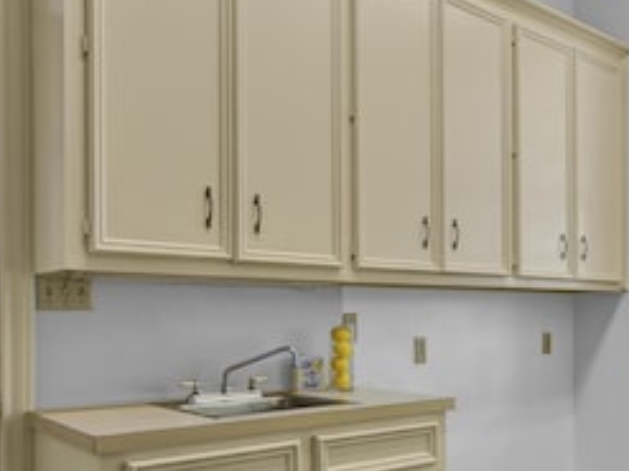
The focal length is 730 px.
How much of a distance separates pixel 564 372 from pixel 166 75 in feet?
8.87

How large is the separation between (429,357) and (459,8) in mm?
1465

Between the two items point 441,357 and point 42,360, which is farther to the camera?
point 441,357

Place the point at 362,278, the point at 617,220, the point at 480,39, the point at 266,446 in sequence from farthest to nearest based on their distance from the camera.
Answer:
the point at 617,220
the point at 480,39
the point at 362,278
the point at 266,446

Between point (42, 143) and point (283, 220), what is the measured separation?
0.73 m

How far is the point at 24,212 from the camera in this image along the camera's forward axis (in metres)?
2.26

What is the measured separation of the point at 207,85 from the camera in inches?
88.3

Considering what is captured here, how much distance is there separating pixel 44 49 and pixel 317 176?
2.85 feet

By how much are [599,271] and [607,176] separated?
0.48 m

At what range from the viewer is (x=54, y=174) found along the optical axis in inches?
81.2

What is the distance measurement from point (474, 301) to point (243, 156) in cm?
163

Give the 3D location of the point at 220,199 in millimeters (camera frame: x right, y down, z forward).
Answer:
(-272, -95, 2229)

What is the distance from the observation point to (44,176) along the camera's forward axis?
2.15m

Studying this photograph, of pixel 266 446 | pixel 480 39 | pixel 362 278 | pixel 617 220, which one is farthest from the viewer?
pixel 617 220

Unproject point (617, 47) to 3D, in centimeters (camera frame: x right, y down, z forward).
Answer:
(154, -93, 373)

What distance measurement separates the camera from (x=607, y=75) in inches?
145

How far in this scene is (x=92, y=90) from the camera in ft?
6.66

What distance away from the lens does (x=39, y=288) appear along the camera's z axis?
226cm

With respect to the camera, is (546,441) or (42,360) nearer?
(42,360)

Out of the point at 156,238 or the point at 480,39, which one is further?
the point at 480,39

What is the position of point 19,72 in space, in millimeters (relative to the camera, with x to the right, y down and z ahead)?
(-856, -461, 2297)

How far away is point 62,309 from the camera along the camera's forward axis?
2290mm

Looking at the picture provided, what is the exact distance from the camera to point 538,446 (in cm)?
363
